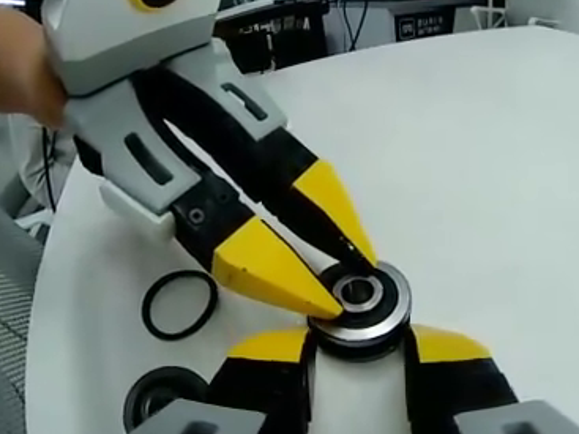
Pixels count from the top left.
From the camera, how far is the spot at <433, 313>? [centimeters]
13.0 cm.
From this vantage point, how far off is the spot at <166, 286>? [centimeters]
17.7 cm.
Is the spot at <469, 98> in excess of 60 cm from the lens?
No.
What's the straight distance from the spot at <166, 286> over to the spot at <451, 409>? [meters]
0.155 m.
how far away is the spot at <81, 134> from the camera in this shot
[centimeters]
10.3 cm.
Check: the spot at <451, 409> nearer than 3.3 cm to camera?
No.
